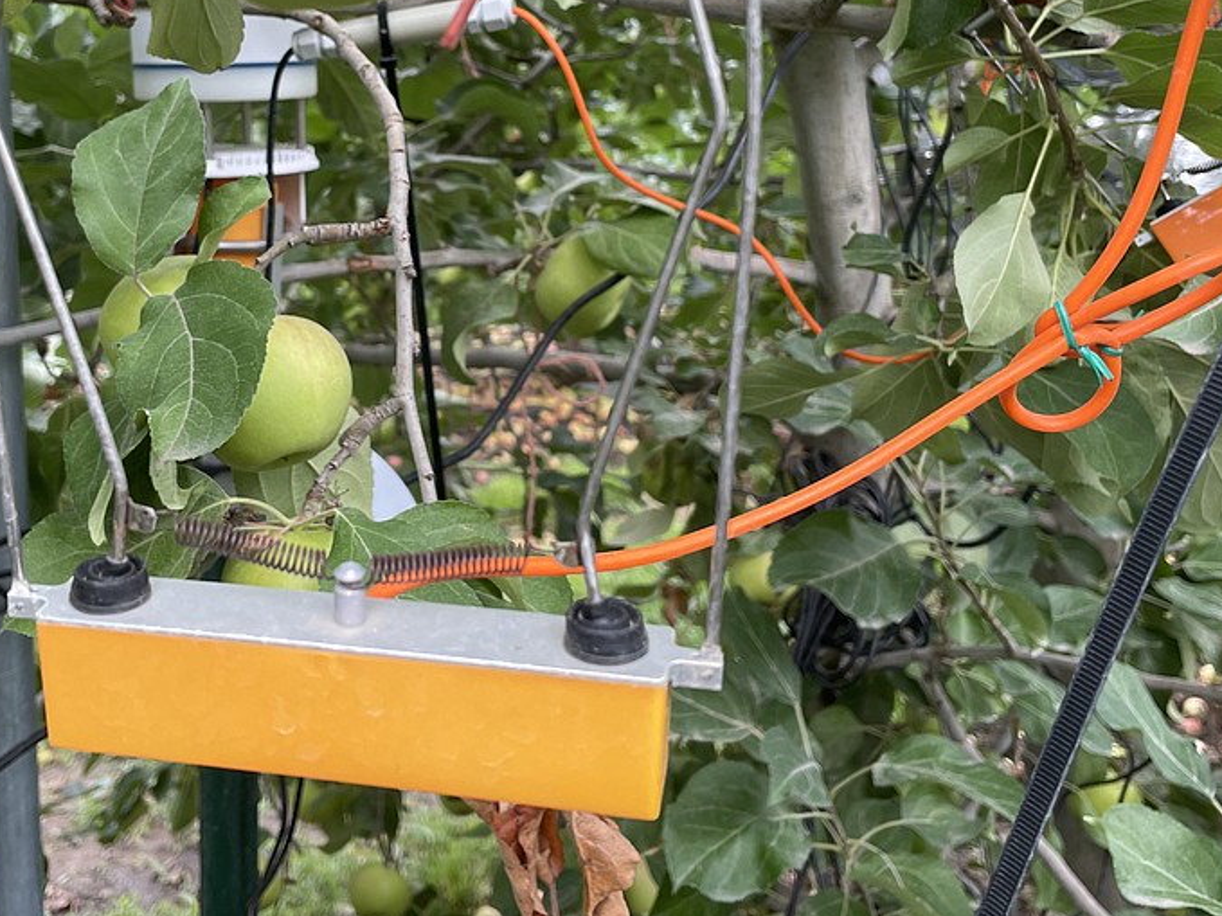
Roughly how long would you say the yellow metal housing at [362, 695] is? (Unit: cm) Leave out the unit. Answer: 10.1
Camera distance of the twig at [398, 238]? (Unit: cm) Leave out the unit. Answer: 40.9
